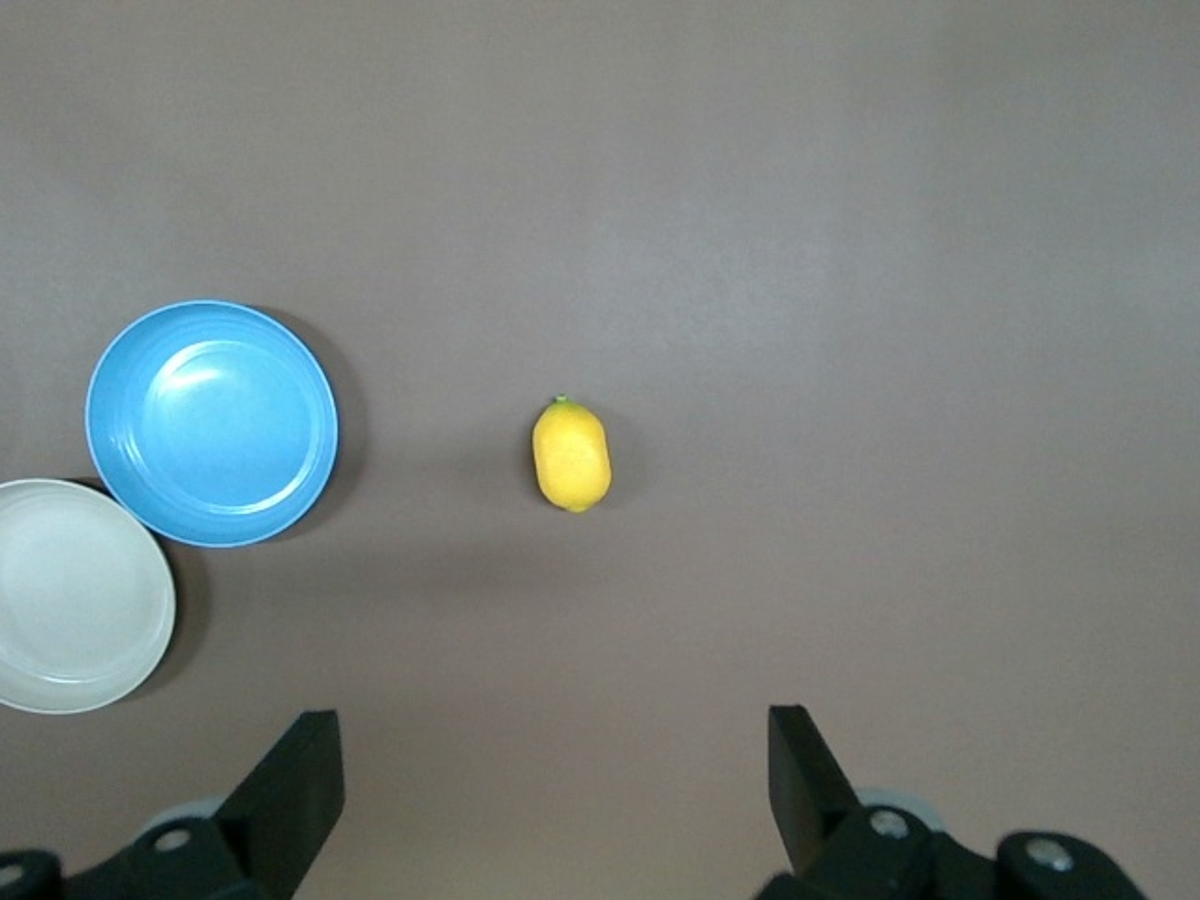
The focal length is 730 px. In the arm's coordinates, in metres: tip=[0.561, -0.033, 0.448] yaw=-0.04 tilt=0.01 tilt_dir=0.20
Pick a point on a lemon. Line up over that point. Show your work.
Lemon: at (572, 467)
Spot straight below the gripper: (577, 474)
Offset right in the picture ≈ -0.004 m
Offset up in the picture ≈ 0.005 m
Picture right, in the arm's axes = (cos(yaw), sin(yaw)) = (cos(-0.04), sin(-0.04)) = (0.999, -0.040)
Picture up, in the arm's axes = (-sin(yaw), cos(yaw)) = (0.040, 0.999)
Move = offset right × picture right + offset up × picture up = -0.004 × (0.999, -0.040) + 0.005 × (0.040, 0.999) = (-0.004, 0.005) m
New position = tip + move = (0.561, -0.033) + (-0.004, 0.005) = (0.557, -0.028) m
Distance to move = √((-0.004)² + 0.005²) = 0.006 m
Lined up before moving (within 0.02 m)? 0.006 < 0.02, so yes
